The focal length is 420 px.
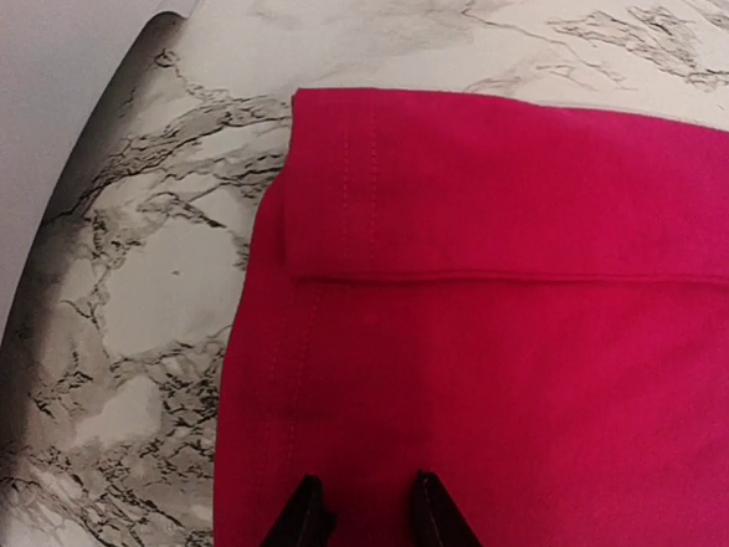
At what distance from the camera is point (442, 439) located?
0.309 ft

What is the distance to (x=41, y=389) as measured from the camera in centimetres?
11.4

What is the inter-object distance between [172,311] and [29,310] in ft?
0.23

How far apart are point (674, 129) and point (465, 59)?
2.93 inches

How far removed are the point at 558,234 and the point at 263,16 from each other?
0.429 feet

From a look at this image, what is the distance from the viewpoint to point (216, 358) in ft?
0.36

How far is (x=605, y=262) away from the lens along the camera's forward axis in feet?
0.33

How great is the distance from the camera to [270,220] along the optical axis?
0.11 metres

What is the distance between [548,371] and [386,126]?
7.7cm

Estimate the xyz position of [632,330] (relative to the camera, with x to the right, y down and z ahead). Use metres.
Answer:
(0.071, 0.015, 0.095)

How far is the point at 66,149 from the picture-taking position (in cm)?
10.4

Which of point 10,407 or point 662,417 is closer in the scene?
point 662,417

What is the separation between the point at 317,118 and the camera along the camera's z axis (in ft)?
0.37

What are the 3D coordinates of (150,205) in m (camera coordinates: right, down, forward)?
(-0.070, -0.022, 0.124)

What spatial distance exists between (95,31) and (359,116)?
89 millimetres

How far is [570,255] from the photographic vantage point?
10.1 cm

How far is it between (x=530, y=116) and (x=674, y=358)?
0.262 feet

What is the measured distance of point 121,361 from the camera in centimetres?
11.3

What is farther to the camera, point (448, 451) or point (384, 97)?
point (384, 97)

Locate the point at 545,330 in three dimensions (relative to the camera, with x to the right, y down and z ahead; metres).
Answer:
(0.045, 0.014, 0.097)

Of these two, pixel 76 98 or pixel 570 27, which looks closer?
pixel 76 98
